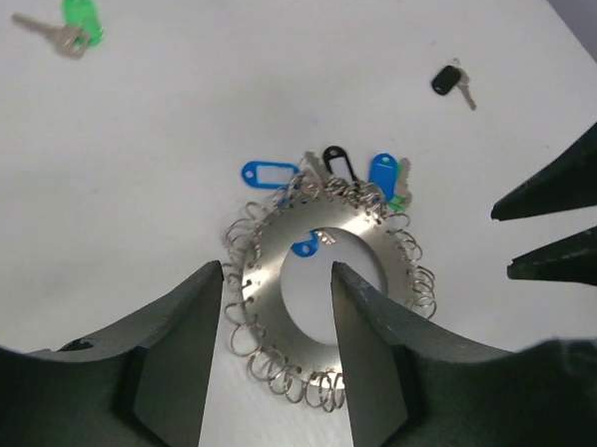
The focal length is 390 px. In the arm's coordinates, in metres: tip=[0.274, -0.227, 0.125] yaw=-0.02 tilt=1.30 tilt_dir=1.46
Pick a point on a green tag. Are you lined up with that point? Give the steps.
Green tag: at (79, 8)
Spot straight below the gripper: (218, 318)
Gap right in the image ≈ -0.122 m
Gap up in the image ≈ 0.221 m
Image right, in the arm's axes = (cos(yaw), sin(yaw)) = (cos(-0.02), sin(-0.02)) = (1.000, -0.020)
Image up, in the arm's axes = (-sin(yaw), cos(yaw)) = (0.020, 1.000)
Move = gap right × image right + gap up × image up = -0.122 × (1.000, -0.020) + 0.221 × (0.020, 1.000) = (-0.118, 0.223) m
New position = tip + move = (0.274, -0.227) + (-0.118, 0.223) = (0.156, -0.004) m
Distance to move = √((-0.118)² + 0.223²) = 0.252 m
Lined up (within 0.02 m)? 0.252 ≥ 0.02, so no
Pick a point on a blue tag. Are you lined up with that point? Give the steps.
Blue tag: at (382, 174)
Spot straight below the gripper: (218, 318)
Gap right in the image ≈ 0.133 m
Gap up in the image ≈ 0.129 m
Image right, in the arm's axes = (cos(yaw), sin(yaw)) = (cos(-0.02), sin(-0.02)) = (1.000, -0.020)
Image up, in the arm's axes = (-sin(yaw), cos(yaw)) = (0.020, 1.000)
Move = gap right × image right + gap up × image up = 0.133 × (1.000, -0.020) + 0.129 × (0.020, 1.000) = (0.136, 0.126) m
New position = tip + move = (0.274, -0.227) + (0.136, 0.126) = (0.410, -0.101) m
Distance to move = √(0.136² + 0.126²) = 0.185 m
Lined up (within 0.02 m)? 0.185 ≥ 0.02, so no
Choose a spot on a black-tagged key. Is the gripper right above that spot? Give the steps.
Black-tagged key: at (449, 76)
Spot straight below the gripper: (218, 318)
Gap right in the image ≈ 0.231 m
Gap up in the image ≈ 0.267 m
Image right, in the arm's axes = (cos(yaw), sin(yaw)) = (cos(-0.02), sin(-0.02)) = (1.000, -0.020)
Image up, in the arm's axes = (-sin(yaw), cos(yaw)) = (0.020, 1.000)
Move = gap right × image right + gap up × image up = 0.231 × (1.000, -0.020) + 0.267 × (0.020, 1.000) = (0.236, 0.262) m
New position = tip + move = (0.274, -0.227) + (0.236, 0.262) = (0.510, 0.035) m
Distance to move = √(0.236² + 0.262²) = 0.353 m
Lined up (within 0.02 m)? 0.353 ≥ 0.02, so no
